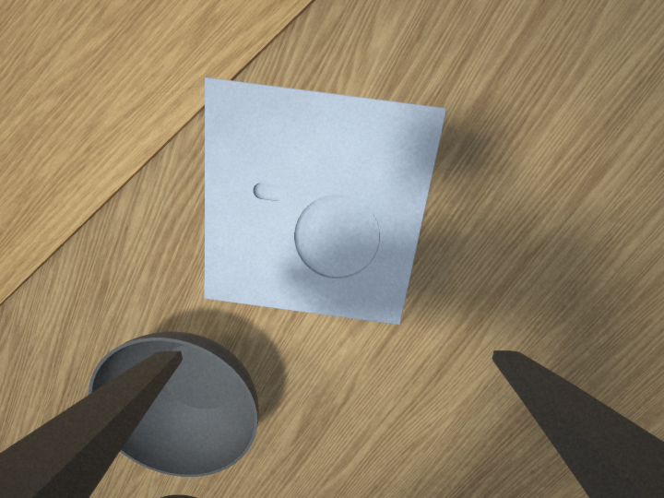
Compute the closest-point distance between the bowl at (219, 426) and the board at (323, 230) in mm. ~25 millimeters.
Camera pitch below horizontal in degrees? ~76 degrees.
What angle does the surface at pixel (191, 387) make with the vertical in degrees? ~90 degrees.
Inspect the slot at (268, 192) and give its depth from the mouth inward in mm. ~3 millimeters.
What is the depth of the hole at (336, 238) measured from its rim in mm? ~4 millimeters.
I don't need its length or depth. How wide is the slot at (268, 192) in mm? ~9 millimeters.
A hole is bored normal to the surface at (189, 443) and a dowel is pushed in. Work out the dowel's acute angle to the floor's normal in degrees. ~52 degrees.
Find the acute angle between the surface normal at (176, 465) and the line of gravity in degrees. ~77 degrees.
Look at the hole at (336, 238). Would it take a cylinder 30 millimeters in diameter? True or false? True.
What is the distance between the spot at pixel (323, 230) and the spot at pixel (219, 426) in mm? ~183 millimeters.
